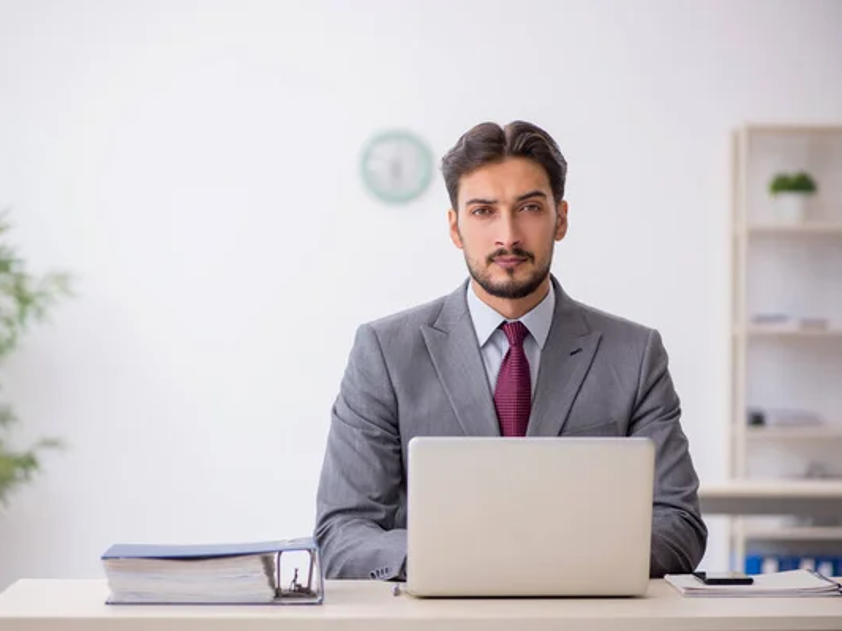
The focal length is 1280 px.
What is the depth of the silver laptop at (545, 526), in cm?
182.3
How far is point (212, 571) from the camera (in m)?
1.820
